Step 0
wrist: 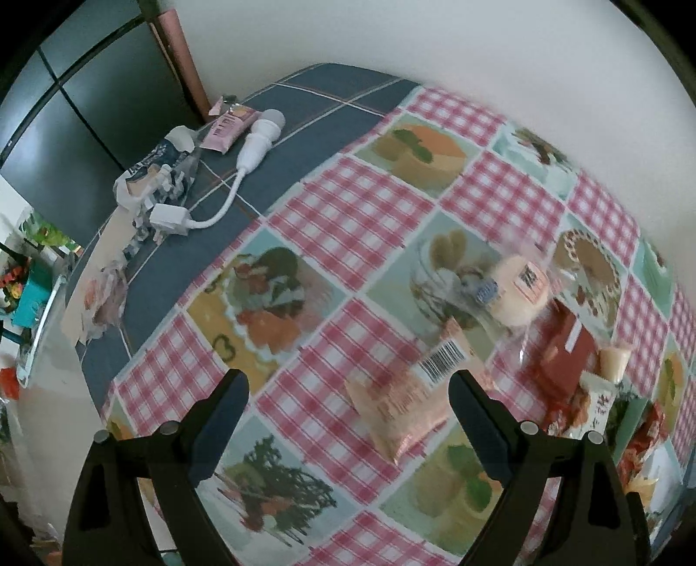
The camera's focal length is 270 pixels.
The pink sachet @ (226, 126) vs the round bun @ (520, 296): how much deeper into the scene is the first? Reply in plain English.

The difference in camera distance, the pink sachet @ (226, 126) minus the round bun @ (520, 296), is 13.0 centimetres.

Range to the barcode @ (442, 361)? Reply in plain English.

In this image, the depth of the barcode @ (442, 361) is roughly 16.6 centimetres.

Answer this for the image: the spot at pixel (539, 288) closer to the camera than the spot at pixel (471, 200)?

Yep

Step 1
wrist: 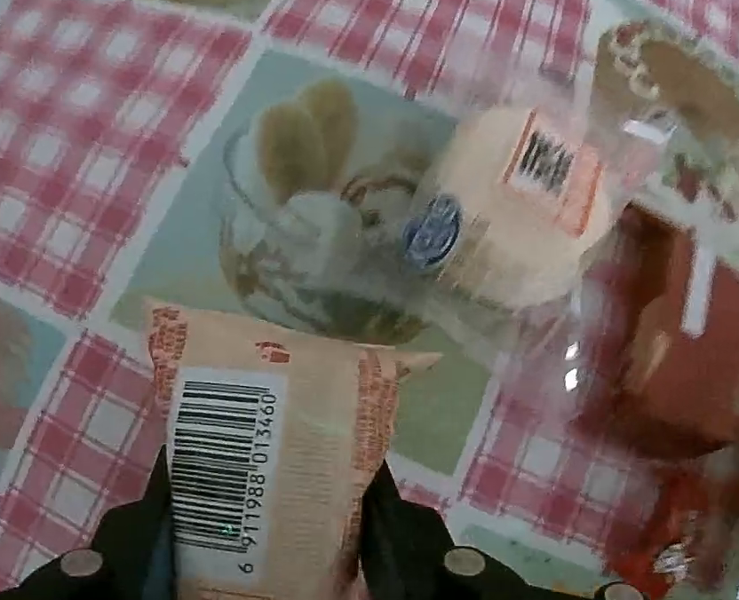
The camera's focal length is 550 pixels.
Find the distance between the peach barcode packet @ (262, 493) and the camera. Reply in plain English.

The peach barcode packet @ (262, 493) lies at roughly 8.9 centimetres from the camera.

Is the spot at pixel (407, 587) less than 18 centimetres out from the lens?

Yep

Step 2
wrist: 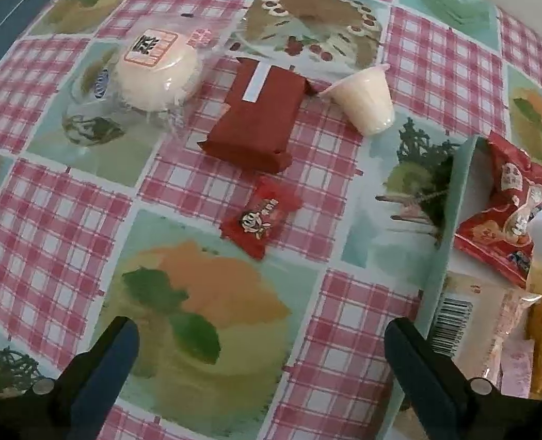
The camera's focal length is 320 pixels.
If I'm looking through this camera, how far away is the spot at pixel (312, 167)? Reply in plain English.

The estimated depth of the spot at pixel (312, 167) from the camera is 19.2 centimetres.

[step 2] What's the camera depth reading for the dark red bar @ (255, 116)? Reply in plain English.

The dark red bar @ (255, 116) appears at a camera distance of 17.3 centimetres.

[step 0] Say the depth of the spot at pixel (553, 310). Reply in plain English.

The estimated depth of the spot at pixel (553, 310) from the camera is 19.7 centimetres.

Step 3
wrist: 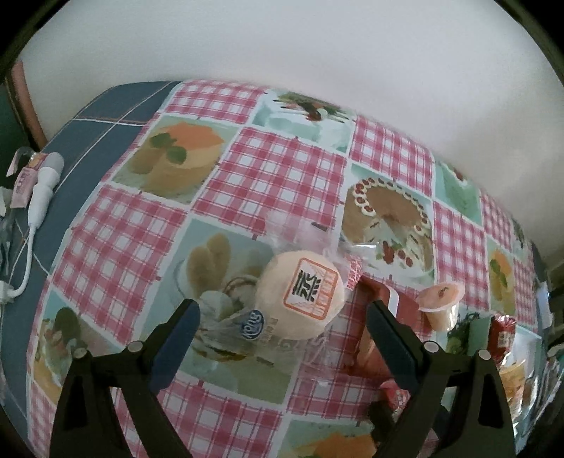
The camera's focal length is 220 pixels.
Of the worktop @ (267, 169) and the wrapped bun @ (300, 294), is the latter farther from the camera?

Nope

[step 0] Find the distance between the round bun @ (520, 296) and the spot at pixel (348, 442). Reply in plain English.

Straight-line distance, the round bun @ (520, 296) to the spot at pixel (348, 442): 16.4 centimetres.

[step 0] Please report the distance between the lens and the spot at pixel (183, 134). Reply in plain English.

Relative to the camera, the spot at pixel (183, 134) sits at a depth of 28.6 centimetres.

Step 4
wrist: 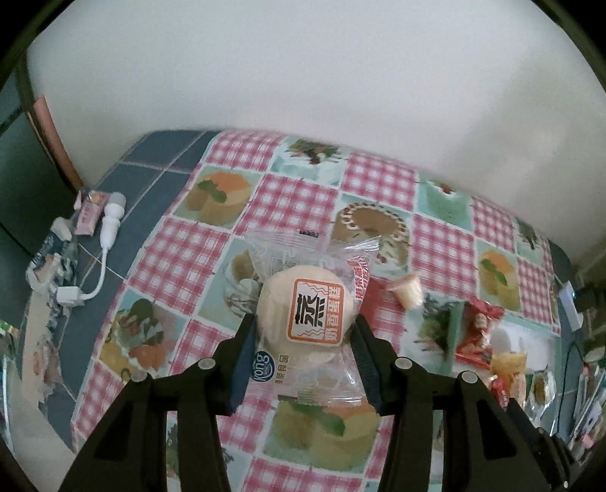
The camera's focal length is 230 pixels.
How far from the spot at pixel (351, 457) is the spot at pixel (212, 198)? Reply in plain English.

Measured point to point, the spot at pixel (212, 198) and the spot at pixel (351, 457) are 40.0 centimetres apart.

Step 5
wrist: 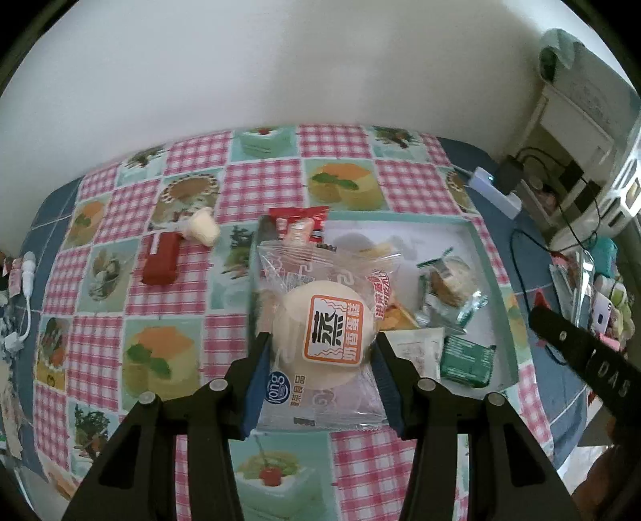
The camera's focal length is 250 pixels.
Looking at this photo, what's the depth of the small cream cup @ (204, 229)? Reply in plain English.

The z-distance from the camera to the small cream cup @ (204, 229) is 26.9 centimetres.

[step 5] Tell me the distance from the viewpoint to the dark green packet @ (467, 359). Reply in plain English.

The image puts the dark green packet @ (467, 359) at a depth of 21.1 centimetres.

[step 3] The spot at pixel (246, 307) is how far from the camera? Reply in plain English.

By my estimate, the spot at pixel (246, 307) is 14.8 centimetres from the camera.

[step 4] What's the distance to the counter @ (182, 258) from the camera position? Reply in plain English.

The depth at the counter @ (182, 258) is 28.7 centimetres.

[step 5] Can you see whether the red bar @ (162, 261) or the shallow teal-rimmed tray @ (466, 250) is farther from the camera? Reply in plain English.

Between the shallow teal-rimmed tray @ (466, 250) and the red bar @ (162, 261), the one that lies farther from the camera is the shallow teal-rimmed tray.

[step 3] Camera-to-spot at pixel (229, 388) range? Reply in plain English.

The distance between the lens and the spot at pixel (229, 388) is 12.1 centimetres.

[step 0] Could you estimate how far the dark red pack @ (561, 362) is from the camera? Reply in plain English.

The estimated depth of the dark red pack @ (561, 362) from the camera is 15.8 centimetres.

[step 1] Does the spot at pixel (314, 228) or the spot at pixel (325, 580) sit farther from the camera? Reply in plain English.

Out of the spot at pixel (314, 228) and the spot at pixel (325, 580), the one further from the camera is the spot at pixel (314, 228).

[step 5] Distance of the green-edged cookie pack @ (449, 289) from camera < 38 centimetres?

Yep

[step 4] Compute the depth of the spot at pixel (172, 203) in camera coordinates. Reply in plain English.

The distance from the camera to the spot at pixel (172, 203) is 34.0 centimetres.

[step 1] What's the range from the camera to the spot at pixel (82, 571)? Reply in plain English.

The spot at pixel (82, 571) sits 6.5 centimetres from the camera.

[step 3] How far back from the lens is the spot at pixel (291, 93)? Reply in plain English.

The depth of the spot at pixel (291, 93) is 24.1 centimetres.

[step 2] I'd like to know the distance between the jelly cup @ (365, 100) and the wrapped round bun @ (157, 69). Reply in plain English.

The 3D distance between the jelly cup @ (365, 100) and the wrapped round bun @ (157, 69) comes to 12.2 centimetres.

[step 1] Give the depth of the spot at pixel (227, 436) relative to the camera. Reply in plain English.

In camera coordinates, the spot at pixel (227, 436) has a depth of 9.2 centimetres.

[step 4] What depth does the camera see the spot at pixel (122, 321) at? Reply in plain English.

The spot at pixel (122, 321) appears at a camera distance of 23.1 centimetres.

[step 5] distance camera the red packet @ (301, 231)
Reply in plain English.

The red packet @ (301, 231) appears at a camera distance of 25.4 centimetres.

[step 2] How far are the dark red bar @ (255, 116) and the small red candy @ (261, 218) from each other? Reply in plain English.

A string stretched from the dark red bar @ (255, 116) to the small red candy @ (261, 218) would measure 5.8 centimetres.

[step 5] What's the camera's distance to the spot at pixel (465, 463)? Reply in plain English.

Measured from the camera, the spot at pixel (465, 463) is 17.1 centimetres away.

